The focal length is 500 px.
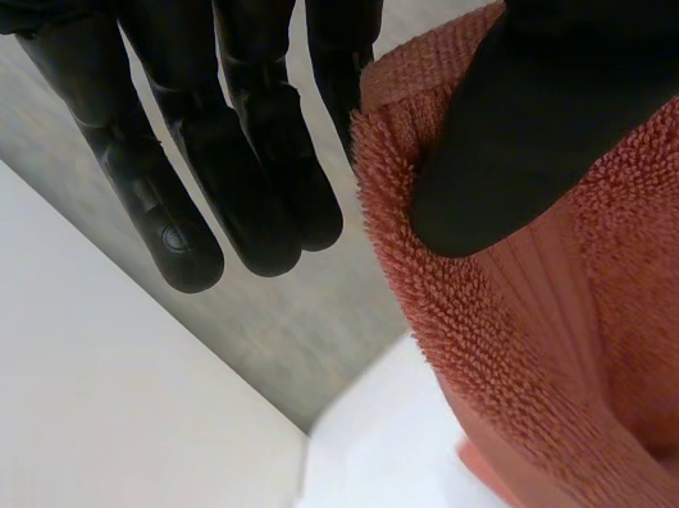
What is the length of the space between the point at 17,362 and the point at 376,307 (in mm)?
419

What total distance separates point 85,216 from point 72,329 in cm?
21.2

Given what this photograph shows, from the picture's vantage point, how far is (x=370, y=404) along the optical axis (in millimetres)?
590

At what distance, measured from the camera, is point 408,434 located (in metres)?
0.46

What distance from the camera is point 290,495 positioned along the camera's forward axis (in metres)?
0.56

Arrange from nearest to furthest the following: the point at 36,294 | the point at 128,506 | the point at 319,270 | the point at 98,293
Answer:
1. the point at 128,506
2. the point at 36,294
3. the point at 98,293
4. the point at 319,270

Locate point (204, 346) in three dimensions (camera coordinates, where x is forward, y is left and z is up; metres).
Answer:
(0.674, 0.184, -0.126)

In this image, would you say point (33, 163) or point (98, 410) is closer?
point (98, 410)

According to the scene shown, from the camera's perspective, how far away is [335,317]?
2.245 ft

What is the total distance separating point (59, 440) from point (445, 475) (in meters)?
0.31

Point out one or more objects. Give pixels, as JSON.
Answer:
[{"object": "towel", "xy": [604, 337]}]

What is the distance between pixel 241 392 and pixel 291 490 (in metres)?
0.15

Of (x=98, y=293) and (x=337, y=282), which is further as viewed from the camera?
(x=337, y=282)

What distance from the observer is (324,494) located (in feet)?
1.66

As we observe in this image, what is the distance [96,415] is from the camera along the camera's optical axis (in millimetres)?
447

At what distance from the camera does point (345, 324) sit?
0.69m

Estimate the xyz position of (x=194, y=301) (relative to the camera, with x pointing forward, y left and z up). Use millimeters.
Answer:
(683, 200, -65)

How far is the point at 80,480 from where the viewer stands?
0.39 m
